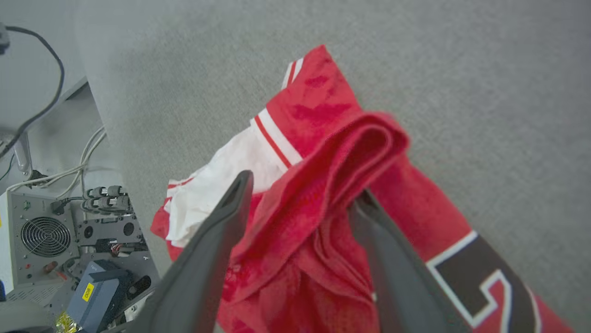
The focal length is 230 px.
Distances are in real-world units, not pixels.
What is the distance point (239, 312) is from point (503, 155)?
18.6 centimetres

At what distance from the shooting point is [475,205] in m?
0.131

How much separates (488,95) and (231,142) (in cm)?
18.2

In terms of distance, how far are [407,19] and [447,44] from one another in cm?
3.9

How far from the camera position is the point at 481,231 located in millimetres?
126

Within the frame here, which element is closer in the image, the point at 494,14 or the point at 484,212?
the point at 484,212

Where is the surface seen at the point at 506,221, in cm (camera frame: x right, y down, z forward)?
(12.1, 3.3, 12.5)

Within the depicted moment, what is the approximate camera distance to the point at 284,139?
157 mm

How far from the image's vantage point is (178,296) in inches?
2.21

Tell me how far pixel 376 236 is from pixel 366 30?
17.8cm

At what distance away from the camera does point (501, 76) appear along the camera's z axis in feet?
0.499

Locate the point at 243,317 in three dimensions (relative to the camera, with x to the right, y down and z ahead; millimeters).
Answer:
(-30, 89, 130)

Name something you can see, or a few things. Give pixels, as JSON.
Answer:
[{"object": "black numeral", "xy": [485, 281]}]

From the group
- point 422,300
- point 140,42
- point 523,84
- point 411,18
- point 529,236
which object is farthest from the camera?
point 140,42

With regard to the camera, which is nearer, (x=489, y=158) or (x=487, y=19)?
(x=489, y=158)

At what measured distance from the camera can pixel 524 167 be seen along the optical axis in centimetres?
13.1

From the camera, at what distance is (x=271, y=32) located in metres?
0.206

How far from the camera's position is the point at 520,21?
0.164 m
